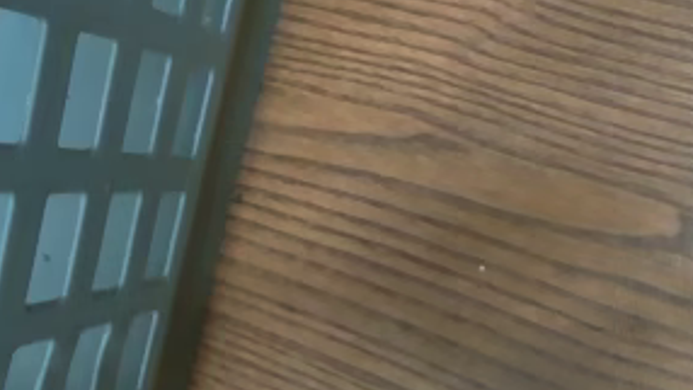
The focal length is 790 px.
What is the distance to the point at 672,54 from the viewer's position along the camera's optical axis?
0.733 feet

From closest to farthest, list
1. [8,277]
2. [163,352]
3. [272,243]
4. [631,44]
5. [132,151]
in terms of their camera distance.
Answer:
[8,277] < [132,151] < [631,44] < [163,352] < [272,243]

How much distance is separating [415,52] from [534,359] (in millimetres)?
106

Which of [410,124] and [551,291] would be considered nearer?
[551,291]

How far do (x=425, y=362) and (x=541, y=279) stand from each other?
4.7 centimetres

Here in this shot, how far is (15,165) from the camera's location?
171 mm

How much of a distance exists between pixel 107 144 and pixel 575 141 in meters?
0.13

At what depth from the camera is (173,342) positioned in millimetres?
265

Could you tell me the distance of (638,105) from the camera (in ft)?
0.74

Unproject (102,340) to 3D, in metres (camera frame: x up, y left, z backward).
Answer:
(-0.039, 0.063, -0.218)

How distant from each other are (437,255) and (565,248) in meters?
0.04

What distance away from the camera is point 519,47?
0.799ft

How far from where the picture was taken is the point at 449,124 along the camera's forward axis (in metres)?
0.25

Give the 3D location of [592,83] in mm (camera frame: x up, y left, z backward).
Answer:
(34, -75, -233)

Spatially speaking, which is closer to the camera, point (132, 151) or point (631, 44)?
point (132, 151)

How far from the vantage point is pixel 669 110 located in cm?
22.3

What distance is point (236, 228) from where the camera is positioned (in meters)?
0.28

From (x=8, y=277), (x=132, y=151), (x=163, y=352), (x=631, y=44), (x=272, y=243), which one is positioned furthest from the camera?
(x=272, y=243)

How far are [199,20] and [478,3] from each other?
8.7cm

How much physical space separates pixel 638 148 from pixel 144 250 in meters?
0.14

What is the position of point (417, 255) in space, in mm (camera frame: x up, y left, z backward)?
(-20, -24, -256)

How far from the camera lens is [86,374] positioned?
21.4 cm

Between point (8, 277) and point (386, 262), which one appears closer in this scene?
point (8, 277)
